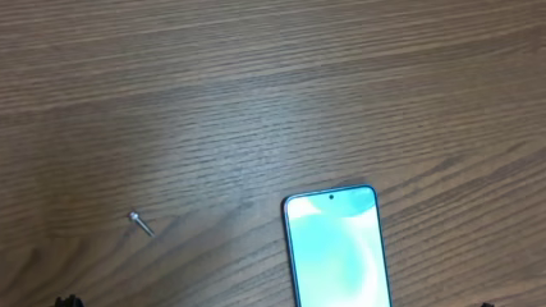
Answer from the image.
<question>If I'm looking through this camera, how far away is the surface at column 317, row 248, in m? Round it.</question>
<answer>0.31</answer>
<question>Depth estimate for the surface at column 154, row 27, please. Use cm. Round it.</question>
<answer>31</answer>
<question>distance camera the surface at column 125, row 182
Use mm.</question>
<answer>291</answer>
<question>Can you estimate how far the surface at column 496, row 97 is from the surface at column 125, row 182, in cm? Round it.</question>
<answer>32</answer>
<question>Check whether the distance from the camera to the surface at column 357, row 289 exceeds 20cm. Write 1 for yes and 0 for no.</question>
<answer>1</answer>
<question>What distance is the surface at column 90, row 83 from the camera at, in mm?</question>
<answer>292</answer>
